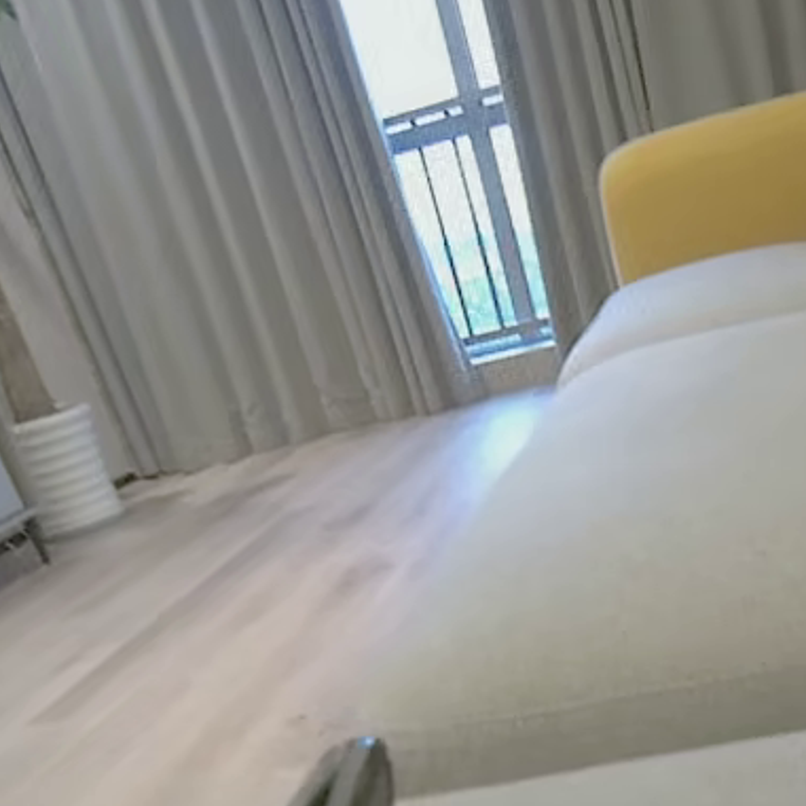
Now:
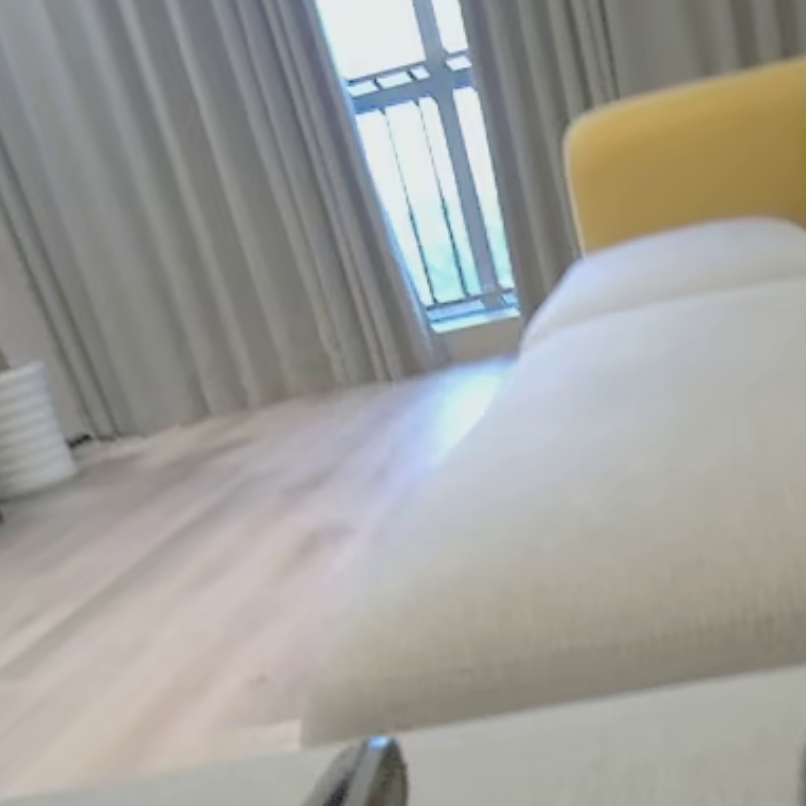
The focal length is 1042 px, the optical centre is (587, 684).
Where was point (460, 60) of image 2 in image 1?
[494, 96]
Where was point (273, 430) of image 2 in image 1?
[314, 466]
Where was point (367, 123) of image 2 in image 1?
[403, 162]
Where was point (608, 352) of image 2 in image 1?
[647, 383]
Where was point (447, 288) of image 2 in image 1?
[483, 321]
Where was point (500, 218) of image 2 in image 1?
[536, 251]
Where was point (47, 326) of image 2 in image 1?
[93, 368]
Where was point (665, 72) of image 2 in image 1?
[699, 104]
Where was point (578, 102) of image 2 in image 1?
[613, 135]
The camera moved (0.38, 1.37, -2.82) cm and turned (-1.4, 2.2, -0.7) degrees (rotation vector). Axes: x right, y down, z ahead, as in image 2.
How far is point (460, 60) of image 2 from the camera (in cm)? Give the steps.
Same point in image 1: (494, 96)
Lens distortion: small
Without the rotation = (494, 96) rotated by (1.4, -2.2, 0.7) degrees = (459, 58)
Shift in y = 58 − 60 = -2 px, too small to triangulate
Depth by eye ≈ 340.8 cm
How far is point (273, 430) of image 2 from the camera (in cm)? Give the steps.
Same point in image 1: (314, 466)
Lens distortion: small
Without the rotation = (314, 466) rotated by (1.4, -2.2, 0.7) degrees = (272, 433)
Shift in y = 433 − 430 = 3 px, too small to triangulate
Depth by eye ≈ 329.9 cm
